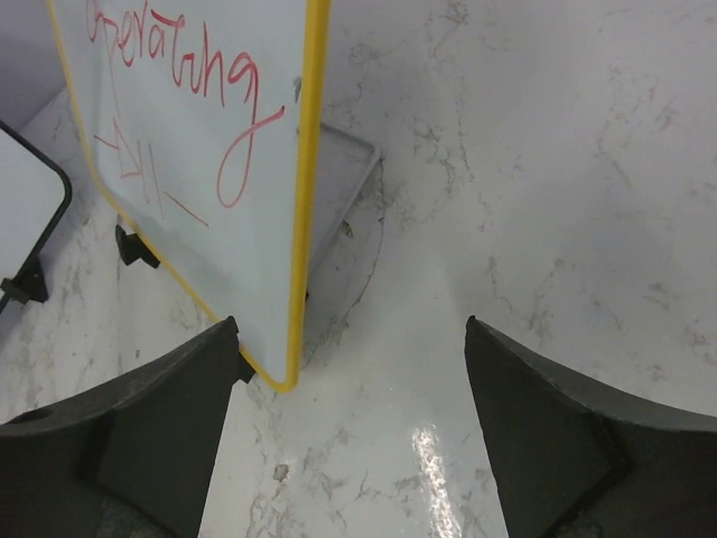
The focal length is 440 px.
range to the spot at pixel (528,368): 10 cm
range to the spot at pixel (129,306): 37 cm
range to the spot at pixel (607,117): 20 cm
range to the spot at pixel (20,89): 53 cm
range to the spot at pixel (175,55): 20 cm
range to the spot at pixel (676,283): 18 cm
